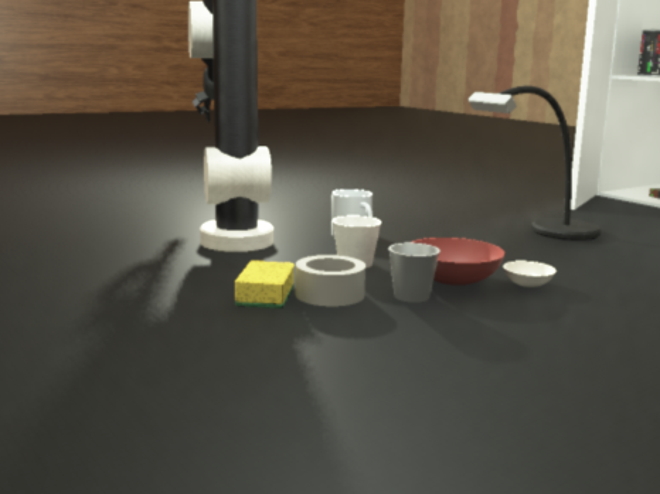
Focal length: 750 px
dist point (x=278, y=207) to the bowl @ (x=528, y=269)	0.7 m
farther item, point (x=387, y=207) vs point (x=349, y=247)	point (x=387, y=207)
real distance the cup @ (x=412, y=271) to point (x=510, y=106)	0.4 m
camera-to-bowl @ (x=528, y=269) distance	1.3 m
